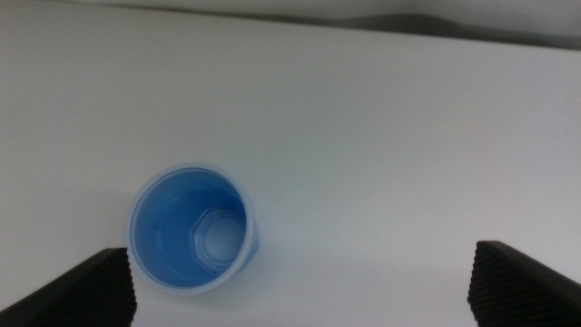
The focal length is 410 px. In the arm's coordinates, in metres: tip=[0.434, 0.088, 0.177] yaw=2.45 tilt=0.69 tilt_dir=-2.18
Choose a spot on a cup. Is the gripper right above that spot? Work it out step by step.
Cup: pixel (190, 231)
Going straight down, the gripper lands at: (316, 296)
Offset right in the image ~ -0.090 m
Offset up in the image ~ 0.045 m
Image right, in the arm's axes = (cos(yaw), sin(yaw)) = (cos(2.45), sin(2.45)) = (-0.770, 0.638)
Image up, in the arm's axes = (-sin(yaw), cos(yaw)) = (-0.638, -0.770)
Move = offset right * image right + offset up * image up = -0.090 * (-0.770, 0.638) + 0.045 * (-0.638, -0.770) = (0.041, -0.092) m
Target = tip + move = (0.434, 0.088) + (0.041, -0.092) = (0.475, -0.004) m
Distance to move = sqrt(0.041**2 + (-0.092)**2) = 0.101 m
Lined up (within 0.02 m)? 0.101 >= 0.02, so no
